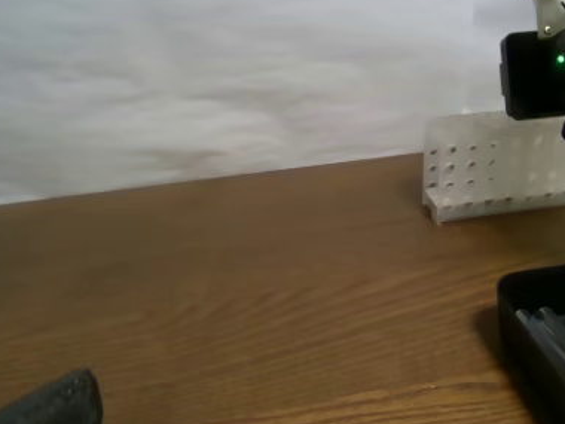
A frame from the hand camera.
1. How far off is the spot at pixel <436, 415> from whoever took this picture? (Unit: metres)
The spot at pixel <436, 415> sits about 0.283 m away.
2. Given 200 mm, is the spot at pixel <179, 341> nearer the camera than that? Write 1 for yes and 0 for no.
0
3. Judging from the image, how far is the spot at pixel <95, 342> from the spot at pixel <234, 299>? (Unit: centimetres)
Best guess: 11.0 cm.
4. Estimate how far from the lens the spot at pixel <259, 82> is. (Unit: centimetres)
Its depth is about 59.0 cm.
